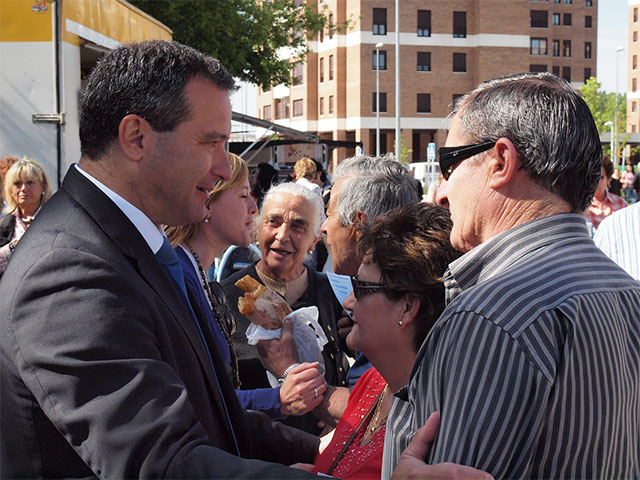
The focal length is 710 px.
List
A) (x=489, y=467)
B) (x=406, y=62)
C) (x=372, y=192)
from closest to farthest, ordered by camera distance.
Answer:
(x=489, y=467) → (x=372, y=192) → (x=406, y=62)

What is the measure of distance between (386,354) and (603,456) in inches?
38.6

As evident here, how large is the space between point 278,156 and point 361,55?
32.8 metres

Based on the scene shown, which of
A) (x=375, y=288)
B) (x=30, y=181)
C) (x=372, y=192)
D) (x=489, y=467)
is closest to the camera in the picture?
(x=489, y=467)

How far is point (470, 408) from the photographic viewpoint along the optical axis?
1.46 m

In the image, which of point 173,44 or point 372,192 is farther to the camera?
point 372,192

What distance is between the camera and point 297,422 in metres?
3.36

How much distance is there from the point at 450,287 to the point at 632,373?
484 millimetres

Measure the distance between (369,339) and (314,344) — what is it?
0.87m

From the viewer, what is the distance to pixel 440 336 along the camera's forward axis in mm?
1575

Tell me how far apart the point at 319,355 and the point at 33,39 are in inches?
161

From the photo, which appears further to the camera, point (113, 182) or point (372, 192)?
point (372, 192)

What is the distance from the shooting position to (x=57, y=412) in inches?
59.4

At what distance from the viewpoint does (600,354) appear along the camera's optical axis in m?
1.54

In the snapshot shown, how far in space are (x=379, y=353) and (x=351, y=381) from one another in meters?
0.99

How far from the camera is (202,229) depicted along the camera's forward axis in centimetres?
369

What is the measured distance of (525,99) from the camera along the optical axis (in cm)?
177

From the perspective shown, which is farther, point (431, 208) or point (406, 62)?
point (406, 62)

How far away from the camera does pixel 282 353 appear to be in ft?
10.6

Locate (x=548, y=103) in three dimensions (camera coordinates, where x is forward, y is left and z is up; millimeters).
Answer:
(1754, -561, 335)

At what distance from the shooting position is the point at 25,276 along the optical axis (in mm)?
1565

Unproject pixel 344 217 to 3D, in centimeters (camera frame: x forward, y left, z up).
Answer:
(384, -13, 12)

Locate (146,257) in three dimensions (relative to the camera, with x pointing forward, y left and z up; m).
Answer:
(1.78, 0.43, -0.04)
